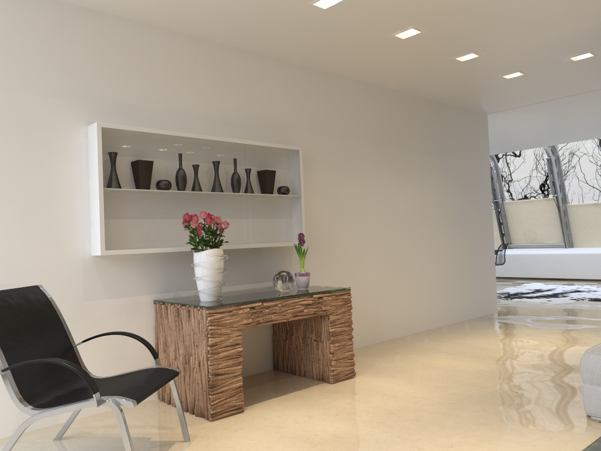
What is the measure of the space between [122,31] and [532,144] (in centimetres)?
892

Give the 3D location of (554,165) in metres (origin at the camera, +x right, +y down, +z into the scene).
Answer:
(5.72, -1.34, 11.72)

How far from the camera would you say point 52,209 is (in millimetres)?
3528

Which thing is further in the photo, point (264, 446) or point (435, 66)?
point (435, 66)

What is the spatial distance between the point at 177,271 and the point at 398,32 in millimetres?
2724

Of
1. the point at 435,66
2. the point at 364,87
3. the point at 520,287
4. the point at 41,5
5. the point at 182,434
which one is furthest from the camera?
the point at 520,287

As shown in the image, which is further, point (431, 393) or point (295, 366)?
point (295, 366)

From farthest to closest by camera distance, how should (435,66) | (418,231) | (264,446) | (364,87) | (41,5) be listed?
1. (418,231)
2. (364,87)
3. (435,66)
4. (41,5)
5. (264,446)

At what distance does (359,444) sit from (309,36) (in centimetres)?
324

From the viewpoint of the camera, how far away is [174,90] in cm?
420

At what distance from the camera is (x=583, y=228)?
1186cm

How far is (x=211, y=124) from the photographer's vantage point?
4.42 metres

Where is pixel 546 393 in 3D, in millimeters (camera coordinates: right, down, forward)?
(1754, 1197, 3717)

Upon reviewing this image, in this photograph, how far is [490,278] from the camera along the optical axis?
24.6ft

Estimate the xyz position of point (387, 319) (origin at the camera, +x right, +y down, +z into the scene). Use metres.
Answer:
(0.98, 1.06, 5.88)

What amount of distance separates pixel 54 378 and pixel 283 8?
2942 mm

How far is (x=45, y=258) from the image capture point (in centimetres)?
348

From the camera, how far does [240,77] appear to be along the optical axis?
4.66 meters

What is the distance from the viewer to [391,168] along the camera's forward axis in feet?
19.9

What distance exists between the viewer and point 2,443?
3.18 m

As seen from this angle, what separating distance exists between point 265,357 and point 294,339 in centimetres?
38

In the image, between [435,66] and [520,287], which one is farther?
[520,287]

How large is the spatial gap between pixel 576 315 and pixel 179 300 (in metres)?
5.61
